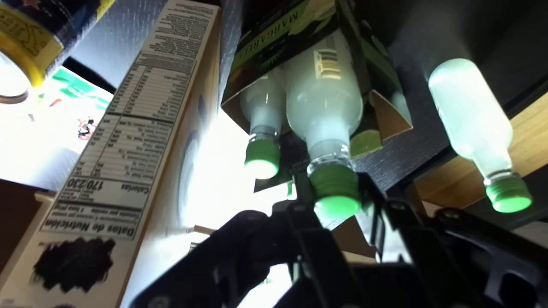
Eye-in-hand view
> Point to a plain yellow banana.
I don't see the plain yellow banana anywhere in the frame.
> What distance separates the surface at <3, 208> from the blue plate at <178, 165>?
I don't see a blue plate.
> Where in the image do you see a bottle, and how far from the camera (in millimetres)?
<323, 94>, 190 millimetres
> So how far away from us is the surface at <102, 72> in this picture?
In camera coordinates, the surface at <102, 72> has a depth of 364 millimetres.
